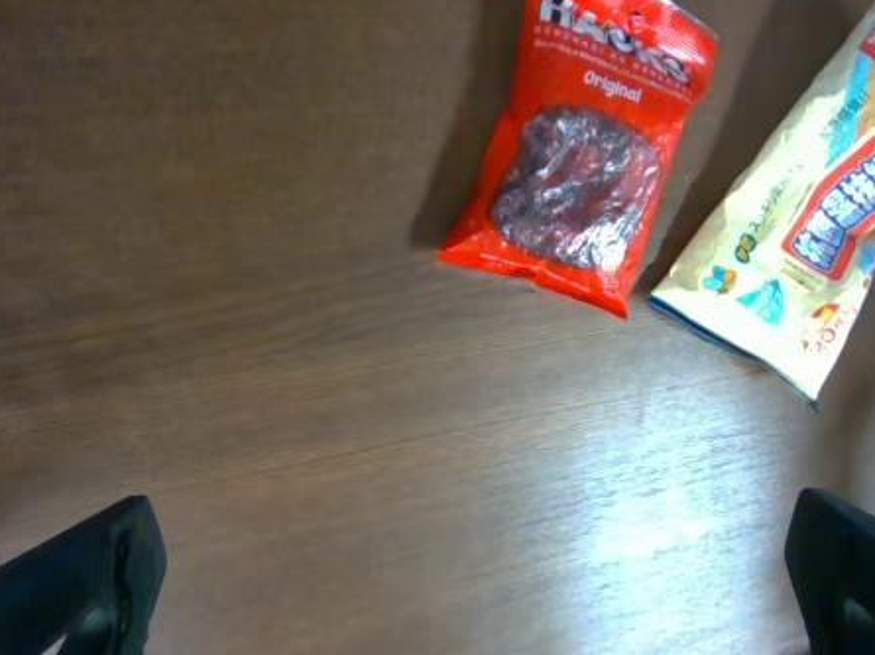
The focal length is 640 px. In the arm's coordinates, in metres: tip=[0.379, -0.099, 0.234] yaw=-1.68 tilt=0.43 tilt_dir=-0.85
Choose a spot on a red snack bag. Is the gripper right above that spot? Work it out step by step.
Red snack bag: at (616, 54)
Where the gripper would land: (333, 302)
Gap right in the image: about 0.135 m
Gap up in the image: about 0.123 m
Image right, in the arm's axes = (cos(yaw), sin(yaw)) = (cos(-1.68), sin(-1.68)) = (-0.109, -0.994)
Image up, in the arm's axes = (-sin(yaw), cos(yaw)) = (0.994, -0.109)
Move = gap right * image right + gap up * image up = 0.135 * (-0.109, -0.994) + 0.123 * (0.994, -0.109) = (0.108, -0.148) m
New position = tip + move = (0.379, -0.099) + (0.108, -0.148) = (0.487, -0.247) m
Distance to move = sqrt(0.108^2 + (-0.148)^2) = 0.183 m
Lined up (within 0.02 m)? 0.183 >= 0.02, so no
